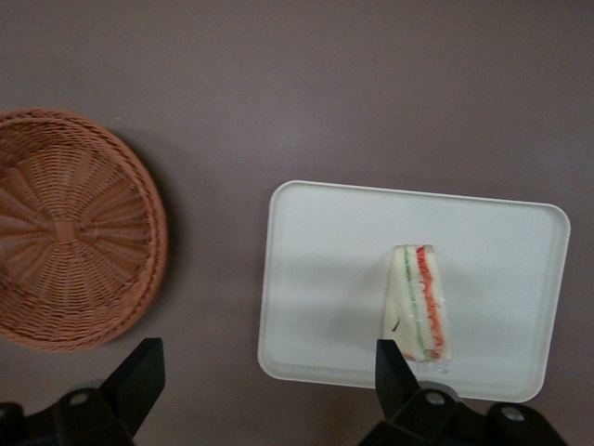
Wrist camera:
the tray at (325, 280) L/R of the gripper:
Right
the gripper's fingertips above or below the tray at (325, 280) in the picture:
Below
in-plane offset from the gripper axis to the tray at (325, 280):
4.8 cm right and 6.8 cm down
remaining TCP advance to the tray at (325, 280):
30.5 cm
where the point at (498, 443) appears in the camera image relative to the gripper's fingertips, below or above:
Below
